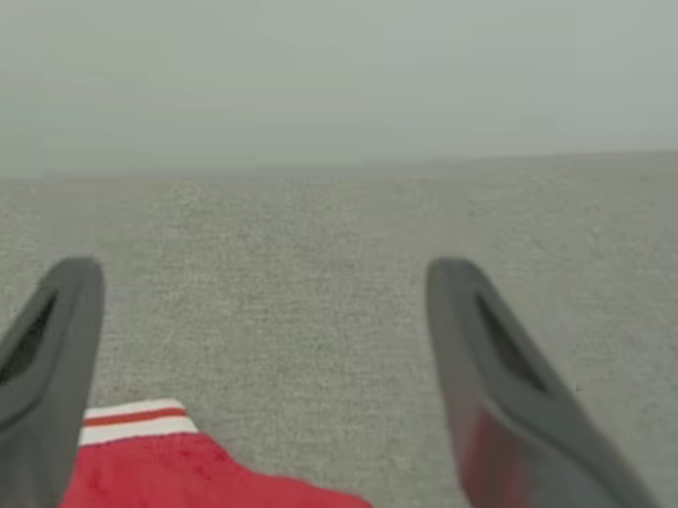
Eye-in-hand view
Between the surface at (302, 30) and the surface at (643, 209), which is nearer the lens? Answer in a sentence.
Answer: Of the surface at (643, 209) and the surface at (302, 30), the one in front from the camera's view is the surface at (643, 209).
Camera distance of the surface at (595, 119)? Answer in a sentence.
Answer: The camera is separated from the surface at (595, 119) by 0.610 m.
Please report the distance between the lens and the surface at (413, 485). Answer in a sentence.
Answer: The distance between the camera and the surface at (413, 485) comes out to 0.259 m.
